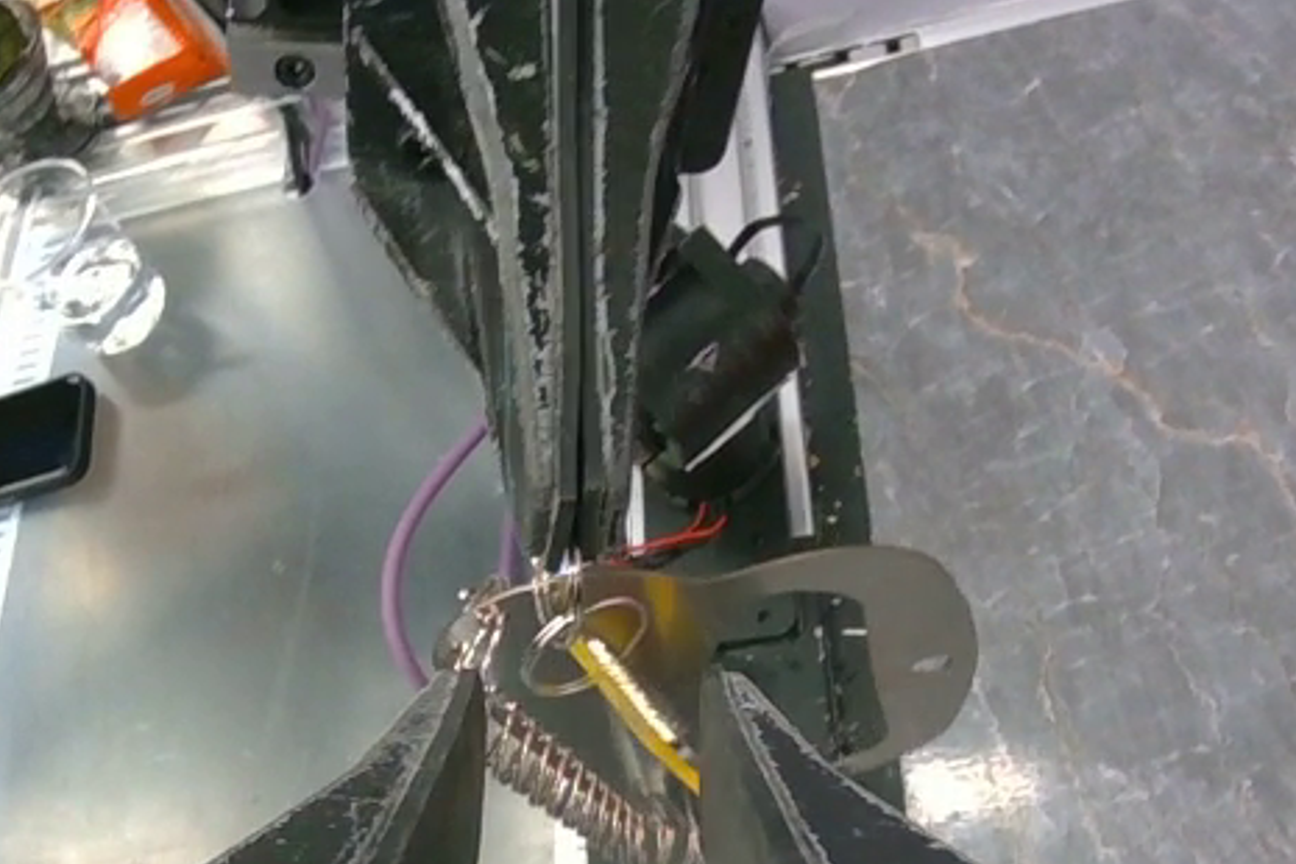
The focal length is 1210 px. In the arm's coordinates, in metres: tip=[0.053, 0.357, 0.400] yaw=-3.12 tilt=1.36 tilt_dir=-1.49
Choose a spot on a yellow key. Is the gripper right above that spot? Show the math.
Yellow key: pixel (634, 709)
Going straight down, the gripper lands at: (588, 699)
Error right in the image ≈ 0.004 m
Error up in the image ≈ 0.000 m
Image right, in the arm's axes = (cos(yaw), sin(yaw)) = (cos(-3.12), sin(-3.12)) = (-1.000, -0.022)
Image up, in the arm's axes = (-sin(yaw), cos(yaw)) = (0.022, -1.000)
Move = error right × image right + error up × image up = 0.004 × (-1.000, -0.022) + 0.000 × (0.022, -1.000) = (-0.004, 0.000) m
Target = tip + move = (0.053, 0.357) + (-0.004, 0.000) = (0.049, 0.357) m
Length of the move = √((-0.004)² + 0.000²) = 0.004 m
Lined up (within 0.02 m)? 0.004 < 0.02, so yes
